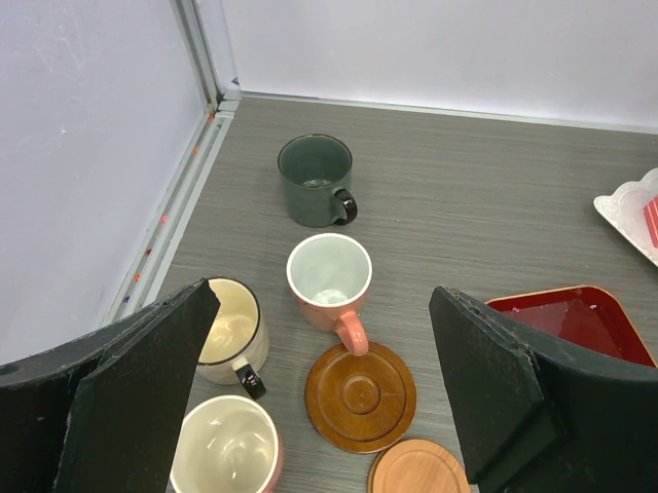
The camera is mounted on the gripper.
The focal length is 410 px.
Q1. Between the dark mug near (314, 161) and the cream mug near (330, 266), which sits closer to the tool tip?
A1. The cream mug.

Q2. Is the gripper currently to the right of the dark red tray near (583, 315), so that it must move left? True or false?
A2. False.

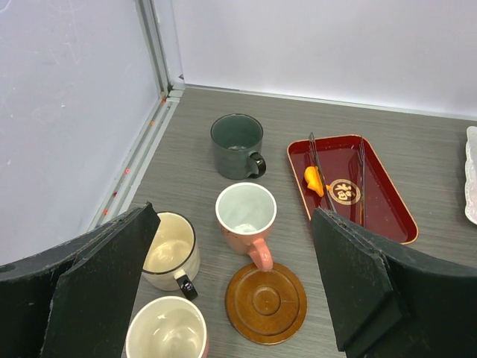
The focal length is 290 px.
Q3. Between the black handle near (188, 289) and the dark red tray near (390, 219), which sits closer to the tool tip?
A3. The black handle.

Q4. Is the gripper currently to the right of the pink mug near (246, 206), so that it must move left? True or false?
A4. False.

